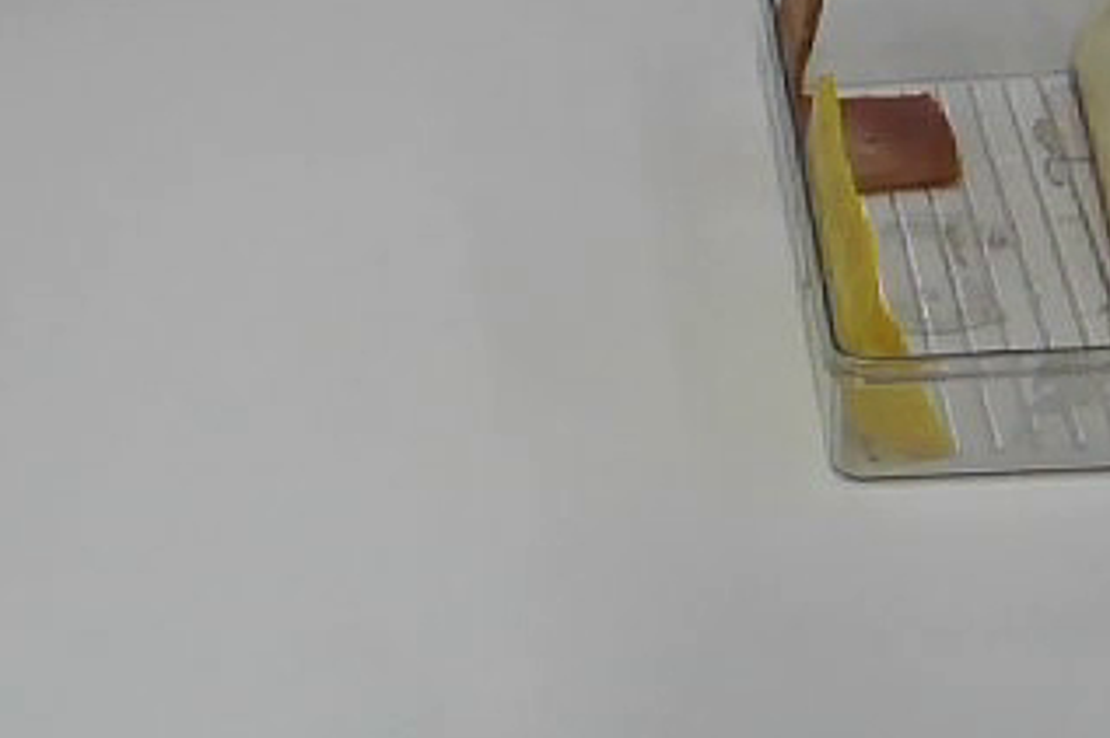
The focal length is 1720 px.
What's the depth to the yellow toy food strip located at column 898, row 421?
447 millimetres

